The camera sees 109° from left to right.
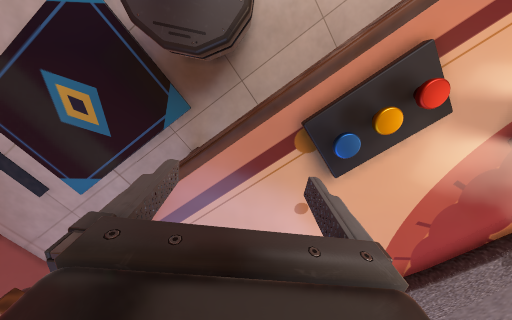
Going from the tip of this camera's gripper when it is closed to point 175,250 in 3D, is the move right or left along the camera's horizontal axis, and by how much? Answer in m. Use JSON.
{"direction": "left", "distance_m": 0.016}

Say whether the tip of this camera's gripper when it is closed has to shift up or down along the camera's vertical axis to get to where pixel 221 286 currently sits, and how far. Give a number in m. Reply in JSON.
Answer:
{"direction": "down", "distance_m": 0.019}

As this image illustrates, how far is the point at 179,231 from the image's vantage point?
68 millimetres

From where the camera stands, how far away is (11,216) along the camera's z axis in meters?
1.324

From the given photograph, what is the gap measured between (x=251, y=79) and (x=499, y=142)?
91.9cm

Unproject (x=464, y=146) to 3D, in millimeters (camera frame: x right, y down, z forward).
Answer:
(401, -26, 357)

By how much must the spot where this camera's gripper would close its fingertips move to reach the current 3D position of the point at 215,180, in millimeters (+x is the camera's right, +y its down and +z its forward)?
(-71, 25, 209)

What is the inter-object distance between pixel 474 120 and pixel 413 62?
186mm

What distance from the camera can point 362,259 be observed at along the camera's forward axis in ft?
0.227

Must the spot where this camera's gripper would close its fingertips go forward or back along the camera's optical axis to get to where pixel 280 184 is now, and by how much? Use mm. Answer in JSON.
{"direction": "forward", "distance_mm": 217}

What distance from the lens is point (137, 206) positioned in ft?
0.316

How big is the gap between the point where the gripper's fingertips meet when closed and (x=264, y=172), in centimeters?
20.7

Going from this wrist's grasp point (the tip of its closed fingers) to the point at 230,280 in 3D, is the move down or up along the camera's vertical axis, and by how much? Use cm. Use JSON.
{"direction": "down", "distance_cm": 1.9}

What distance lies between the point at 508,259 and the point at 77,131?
1805 millimetres

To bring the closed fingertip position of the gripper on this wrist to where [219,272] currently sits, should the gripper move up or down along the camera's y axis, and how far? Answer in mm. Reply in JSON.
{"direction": "down", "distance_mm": 18}

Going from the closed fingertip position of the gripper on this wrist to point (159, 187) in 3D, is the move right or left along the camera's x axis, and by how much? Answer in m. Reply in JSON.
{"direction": "left", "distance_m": 0.052}

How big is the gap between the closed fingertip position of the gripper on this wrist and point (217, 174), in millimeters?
215

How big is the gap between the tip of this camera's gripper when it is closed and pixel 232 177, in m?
0.212

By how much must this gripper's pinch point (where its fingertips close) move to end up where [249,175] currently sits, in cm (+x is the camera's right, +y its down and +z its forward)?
(-0.3, 1.5, 20.7)

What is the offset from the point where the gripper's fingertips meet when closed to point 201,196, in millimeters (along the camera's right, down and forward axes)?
(-103, 60, 223)
